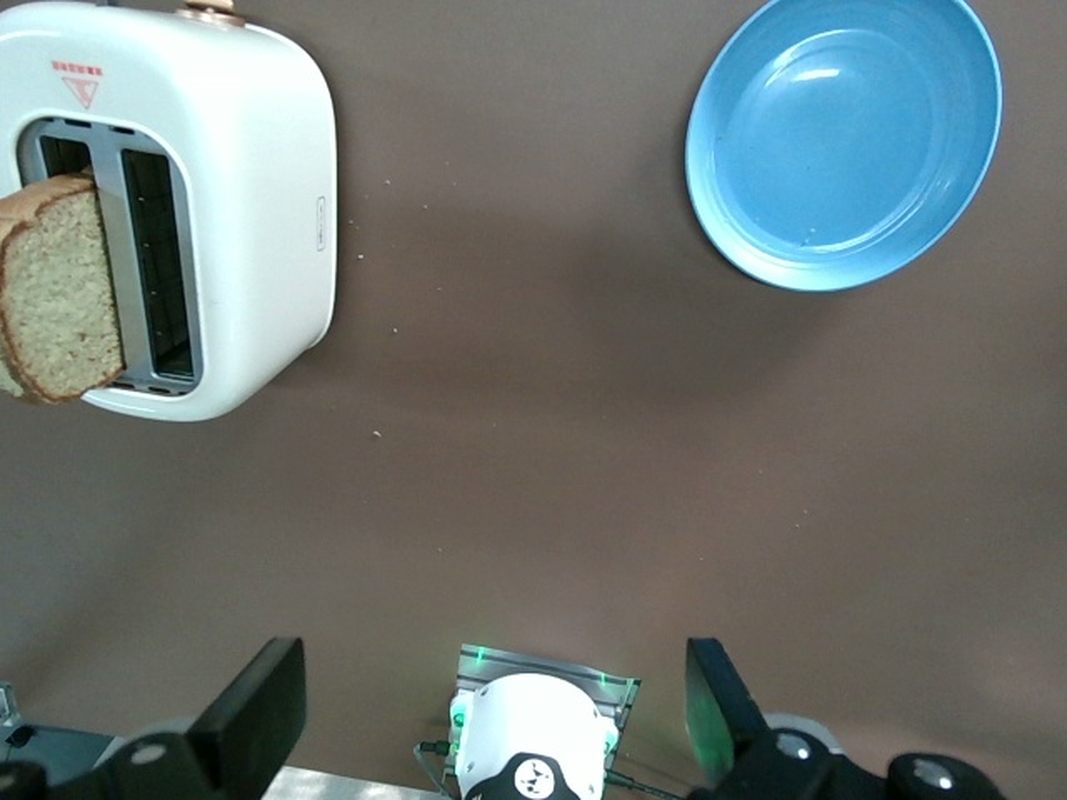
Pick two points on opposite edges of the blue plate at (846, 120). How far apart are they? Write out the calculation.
Physical size ≈ 19.7 cm
Opposite edges: (687, 145), (994, 145)
Size in the image = 994 - 687 = 307 px
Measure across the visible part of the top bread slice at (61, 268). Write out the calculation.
Physical size ≈ 11.6 cm
Opposite edges: (61, 175), (61, 400)
Size in the image = 400 - 175 = 225 px
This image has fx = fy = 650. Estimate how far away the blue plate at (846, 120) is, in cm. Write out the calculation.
Depth = focal length · physical size / size in the image = 650 · 19.7 / 307 = 41.7 cm
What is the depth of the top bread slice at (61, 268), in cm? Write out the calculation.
Depth = focal length · physical size / size in the image = 650 · 11.6 / 225 = 33.5 cm
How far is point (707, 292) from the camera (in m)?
0.50
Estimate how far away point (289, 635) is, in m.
0.70
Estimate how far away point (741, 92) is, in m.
0.43
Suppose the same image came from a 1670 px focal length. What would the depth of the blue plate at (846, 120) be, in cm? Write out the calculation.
Depth = focal length · physical size / size in the image = 1670 · 19.7 / 307 = 107.2 cm
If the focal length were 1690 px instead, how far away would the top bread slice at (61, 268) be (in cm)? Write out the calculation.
Depth = focal length · physical size / size in the image = 1690 · 11.6 / 225 = 87.1 cm
